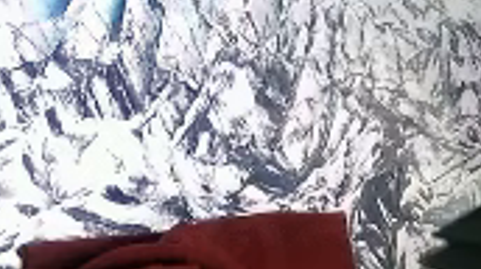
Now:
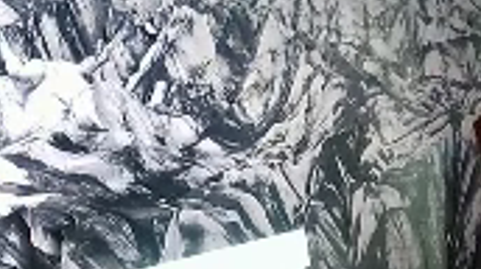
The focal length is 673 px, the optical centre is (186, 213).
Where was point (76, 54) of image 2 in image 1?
[126, 112]
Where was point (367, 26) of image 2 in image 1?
[401, 70]
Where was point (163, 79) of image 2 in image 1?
[207, 131]
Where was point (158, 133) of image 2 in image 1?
[204, 182]
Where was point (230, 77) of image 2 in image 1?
[270, 125]
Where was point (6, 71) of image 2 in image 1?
[62, 131]
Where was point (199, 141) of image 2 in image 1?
[244, 188]
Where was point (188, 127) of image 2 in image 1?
[232, 175]
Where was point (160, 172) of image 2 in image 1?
[208, 219]
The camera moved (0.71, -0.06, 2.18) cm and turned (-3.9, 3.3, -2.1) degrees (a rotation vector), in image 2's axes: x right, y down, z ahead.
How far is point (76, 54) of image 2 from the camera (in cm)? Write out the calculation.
In image 1: (126, 112)
Lens distortion: small
Without the rotation = (126, 112) rotated by (3.9, -3.3, 2.1) degrees = (90, 61)
Parallax in x = 90 - 76 = 14 px
Pixels from centre = 90 - 186 = -96 px
Depth = (focal length * move right - pixels from centre * move ahead) / parallax = (673 * 0.71 - (-96) * 2.18) / 14 = (477.83 - (-209.28)) / 14 = 687.11 / 14 = 49.1 cm
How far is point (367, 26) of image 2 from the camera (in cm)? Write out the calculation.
In image 1: (401, 70)
Lens distortion: small
Without the rotation = (401, 70) rotated by (3.9, -3.3, 2.1) degrees = (368, 32)
Parallax in y = 32 - 26 = 6 px, too small to triangulate
Depth by eye: about 72.0 cm
